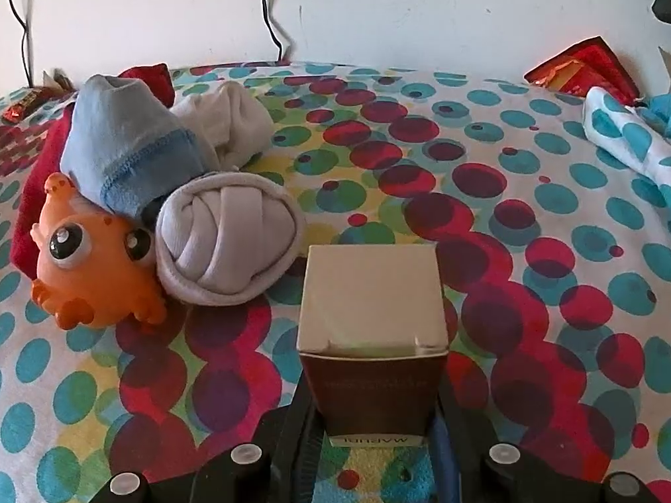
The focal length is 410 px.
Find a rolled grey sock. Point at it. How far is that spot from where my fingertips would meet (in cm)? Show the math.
Where the fingertips would meet: pixel (377, 386), depth ~ 12.9 cm
Rolled grey sock: pixel (230, 240), depth ~ 12.9 cm
Forward = object depth - fingertip depth = 12.9 - 12.9 = 0.0 cm
Right of the fingertips ~ -4.9 cm
Down from the fingertips ~ -4.8 cm
Distance = sqrt(forward**2 + right**2 + down**2) = sqrt(0.0**2 + (-4.9)**2 + (-4.8)**2) = 6.9 cm
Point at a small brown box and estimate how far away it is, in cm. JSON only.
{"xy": [371, 341], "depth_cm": 7.4}
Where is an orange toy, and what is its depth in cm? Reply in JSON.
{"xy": [90, 267], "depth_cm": 11.7}
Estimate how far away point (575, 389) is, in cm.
12.5
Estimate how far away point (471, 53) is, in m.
0.28
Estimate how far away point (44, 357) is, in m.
0.14
